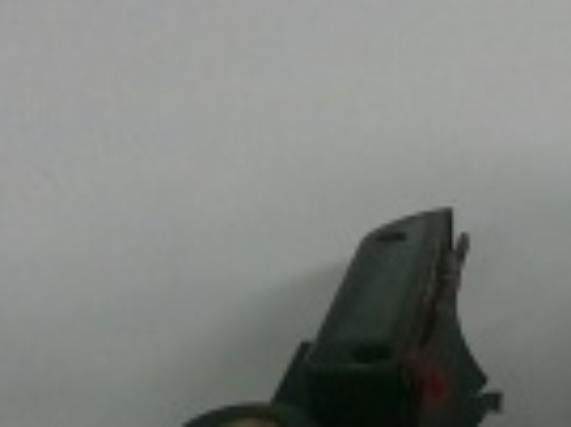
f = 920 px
Input: Camera distance of the surface at (x=167, y=319) in cm? No need to be exact.
Output: The depth is 12 cm.
Input: Please report the distance between the lens and the surface at (x=171, y=23). Give it in cm. No need to be exact.
Output: Somewhere near 15 cm.
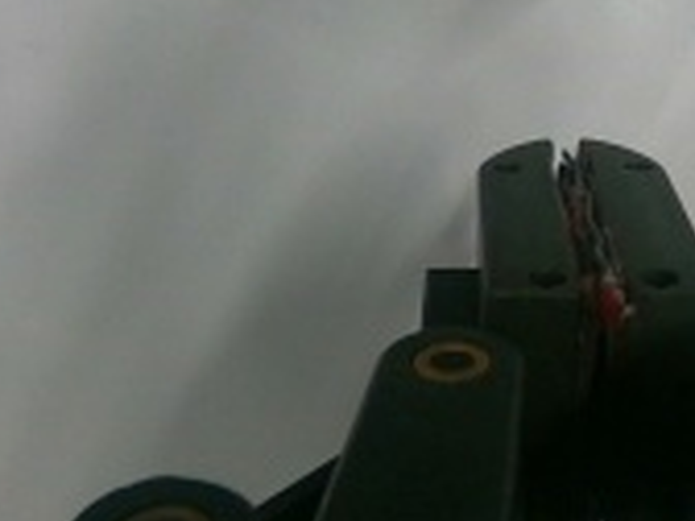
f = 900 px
Input: Camera distance of the surface at (x=415, y=473) in cm? No need to be exact.
Output: The depth is 6 cm.
Input: Please report the distance between the lens and the surface at (x=461, y=159). Give it in cm. No need to be exact.
Output: Somewhere near 15 cm.
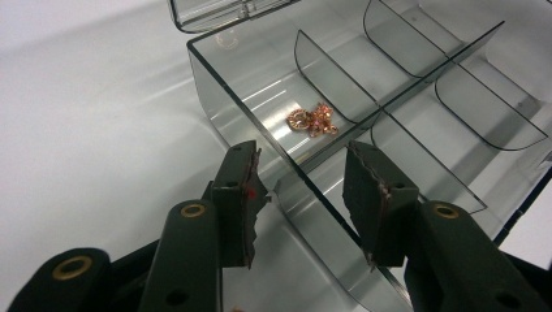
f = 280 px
Input: Camera distance of the surface at (x=44, y=215) in cm? No need to be exact.
Output: The depth is 12 cm.
Input: Please report the distance between the lens and the surface at (x=290, y=141). Give it in cm. No need to be exact.
Output: Somewhere near 14 cm.
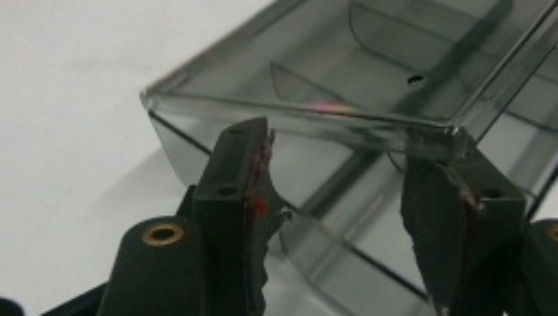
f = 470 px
Input: Camera distance of the surface at (x=149, y=14) in cm? No need to be exact.
Output: The depth is 30 cm.
Input: Please report the distance between the lens and the surface at (x=160, y=269). Give it in cm. No need to be exact.
Output: Somewhere near 6 cm.
